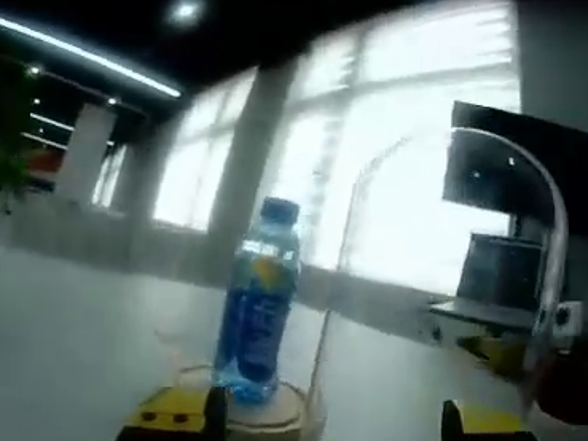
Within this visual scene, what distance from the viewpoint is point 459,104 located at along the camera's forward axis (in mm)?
1005

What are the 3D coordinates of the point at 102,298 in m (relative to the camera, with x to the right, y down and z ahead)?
(-0.420, 0.156, 0.635)

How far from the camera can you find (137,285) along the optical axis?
3.008ft

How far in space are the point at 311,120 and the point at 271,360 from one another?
87.75 inches

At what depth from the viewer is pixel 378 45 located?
83.39 inches

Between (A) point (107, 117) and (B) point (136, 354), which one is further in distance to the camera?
(A) point (107, 117)

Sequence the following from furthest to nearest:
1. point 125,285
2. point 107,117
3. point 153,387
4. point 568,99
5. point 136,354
point 107,117
point 568,99
point 125,285
point 136,354
point 153,387

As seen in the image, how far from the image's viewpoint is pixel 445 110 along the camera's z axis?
1.581 meters

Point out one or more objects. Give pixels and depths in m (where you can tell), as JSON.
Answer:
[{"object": "blue Mizone bottle", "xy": [257, 300], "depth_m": 0.313}, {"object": "clear glass dome cover", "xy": [454, 260]}]

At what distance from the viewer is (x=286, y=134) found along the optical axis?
2.531 meters

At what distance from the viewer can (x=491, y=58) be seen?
144.2 cm

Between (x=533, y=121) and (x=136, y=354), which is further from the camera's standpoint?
(x=533, y=121)

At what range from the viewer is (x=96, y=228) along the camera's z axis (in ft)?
3.415

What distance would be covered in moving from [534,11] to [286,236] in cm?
203.4

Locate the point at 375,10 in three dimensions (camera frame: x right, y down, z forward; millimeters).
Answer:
(583, -1720, 2301)

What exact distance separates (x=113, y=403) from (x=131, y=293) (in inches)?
22.79

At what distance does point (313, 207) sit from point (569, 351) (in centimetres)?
182.6

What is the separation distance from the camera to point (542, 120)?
891 millimetres
